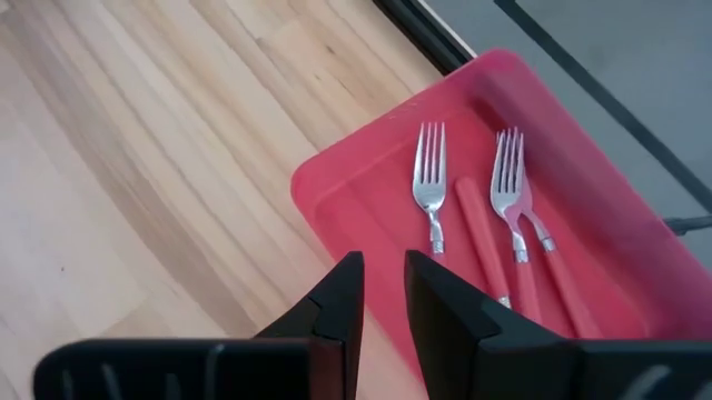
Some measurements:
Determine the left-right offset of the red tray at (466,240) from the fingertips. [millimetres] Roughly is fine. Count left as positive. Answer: -76
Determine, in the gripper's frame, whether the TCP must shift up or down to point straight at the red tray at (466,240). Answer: down
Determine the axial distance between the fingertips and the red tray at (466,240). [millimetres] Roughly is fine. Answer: 154
